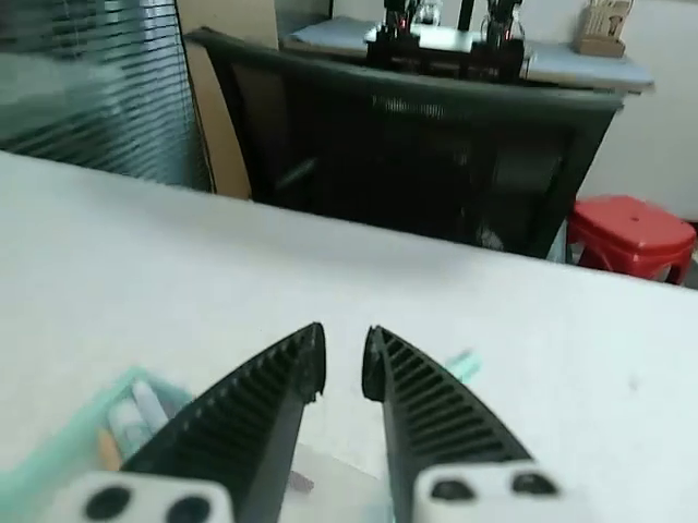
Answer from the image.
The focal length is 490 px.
Q1. How far off is the surface at <289, 269> from whoever took this picture? Roughly is fine.
A1. 494 millimeters

Q2. Is the surface at <518, 178> set back farther from the camera than the surface at <580, 387>?
A2. Yep

Q3. How far away from the viewer does the surface at <92, 41> sit? Roughly is fine.
A3. 968 millimeters

Q4. How far does the surface at <289, 269> sit from the surface at <591, 118>? Roughly is fine.
A4. 334 millimeters

Q5. From the camera, how far is the surface at <591, 118>? Roughly is fine.
A5. 486 millimeters

